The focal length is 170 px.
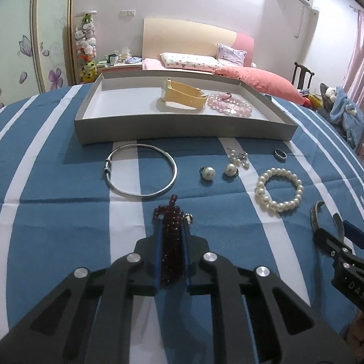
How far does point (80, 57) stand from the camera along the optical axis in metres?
1.293

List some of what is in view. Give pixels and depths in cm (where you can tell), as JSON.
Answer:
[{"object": "dark red bead strand", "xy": [171, 243]}, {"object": "grey tray", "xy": [183, 127], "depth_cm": 19.4}]

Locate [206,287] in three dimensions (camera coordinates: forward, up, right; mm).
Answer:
(65, -46, 12)

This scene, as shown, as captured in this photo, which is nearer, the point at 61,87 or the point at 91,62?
the point at 61,87

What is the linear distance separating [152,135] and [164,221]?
0.111 m

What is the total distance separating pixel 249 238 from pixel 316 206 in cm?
10.6

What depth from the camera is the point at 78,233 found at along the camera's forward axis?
11.4cm

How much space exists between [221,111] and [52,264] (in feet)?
0.992

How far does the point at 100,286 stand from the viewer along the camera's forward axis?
0.059m

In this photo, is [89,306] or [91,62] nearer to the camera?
[89,306]

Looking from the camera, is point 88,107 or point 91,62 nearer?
point 88,107

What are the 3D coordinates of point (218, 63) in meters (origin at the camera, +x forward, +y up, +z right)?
(1.578, 1.338, 0.434)

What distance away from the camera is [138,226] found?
0.128 metres

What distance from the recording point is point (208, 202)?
153mm

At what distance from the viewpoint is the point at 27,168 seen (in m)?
0.142

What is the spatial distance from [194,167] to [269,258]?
0.115m

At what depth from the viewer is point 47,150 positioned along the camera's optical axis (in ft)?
0.542

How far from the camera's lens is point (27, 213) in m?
0.110
